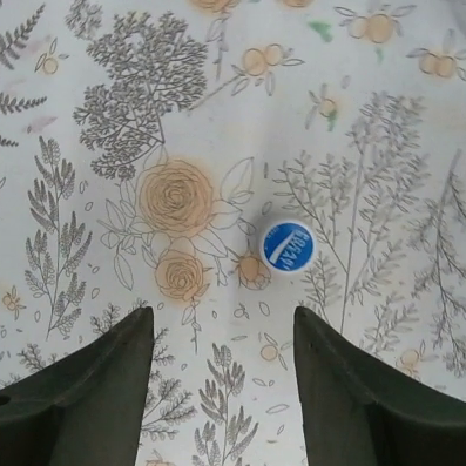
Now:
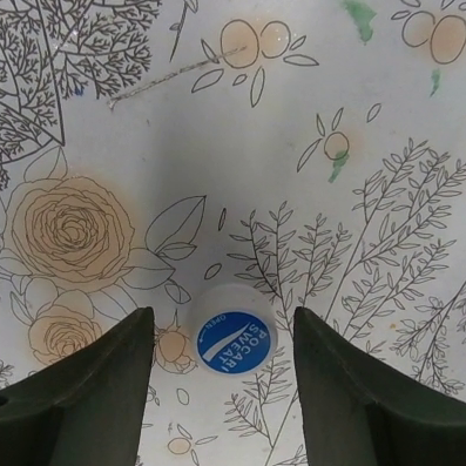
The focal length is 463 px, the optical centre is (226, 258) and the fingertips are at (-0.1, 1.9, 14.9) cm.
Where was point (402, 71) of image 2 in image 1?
[355, 53]
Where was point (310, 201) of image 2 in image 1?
[320, 147]
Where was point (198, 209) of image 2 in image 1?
[250, 166]
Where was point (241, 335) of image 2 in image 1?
[291, 239]
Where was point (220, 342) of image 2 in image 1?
[278, 246]
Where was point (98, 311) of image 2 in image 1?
[197, 250]
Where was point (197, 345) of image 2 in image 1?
[265, 253]
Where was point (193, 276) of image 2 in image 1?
[254, 213]
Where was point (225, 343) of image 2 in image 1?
[282, 247]
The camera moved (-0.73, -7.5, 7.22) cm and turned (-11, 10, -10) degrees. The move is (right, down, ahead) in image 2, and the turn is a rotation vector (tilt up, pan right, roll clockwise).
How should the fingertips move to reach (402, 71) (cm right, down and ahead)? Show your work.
In image 1: (355, 53)
Lens distortion: small
With the camera's turn undone = (355, 53) rotated by (11, -10, 10) degrees = (324, -31)
Parallax in y = -31 − 71 = -102 px
Pixels from centre = -31 − 258 = -289 px
Depth = (focal length × move down − pixels from centre × move ahead) ÷ parallax = (463 × (-7.5) − (-289) × 7.22) ÷ (-102) = (-3472.5 − (-2086.58)) ÷ (-102) = -1385.92 ÷ (-102) = 13.6 cm
Right of the camera = (x − centre x) × depth ÷ focal length = (402 − 226) × 13.6 ÷ 463 = 5.2 cm
Down from the camera = (y − centre y) × depth ÷ focal length = (71 − 258) × 13.6 ÷ 463 = -5.5 cm
From the fingertips = (right, down, depth) − fingertips = (5.2, -5.5, 13.6) − (-0.1, 1.9, 14.9) = (5.3, -7.4, -1.3) cm
Between the fingers? no
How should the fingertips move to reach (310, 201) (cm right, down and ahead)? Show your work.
In image 1: (320, 147)
Lens distortion: small
With the camera's turn undone = (320, 147) rotated by (11, -10, 10) degrees = (268, 64)
Parallax in y = 64 − 201 = -137 px
Pixels from centre = 64 − 258 = -194 px
Depth = (focal length × move down − pixels from centre × move ahead) ÷ parallax = (463 × (-7.5) − (-194) × 7.22) ÷ (-137) = (-3472.5 − (-1400.68)) ÷ (-137) = -2071.82 ÷ (-137) = 15.1 cm
Right of the camera = (x − centre x) × depth ÷ focal length = (310 − 226) × 15.1 ÷ 463 = 2.7 cm
Down from the camera = (y − centre y) × depth ÷ focal length = (201 − 258) × 15.1 ÷ 463 = -1.9 cm
From the fingertips = (right, down, depth) − fingertips = (2.7, -1.9, 15.1) − (-0.1, 1.9, 14.9) = (2.8, -3.8, 0.2) cm
Between the fingers? no
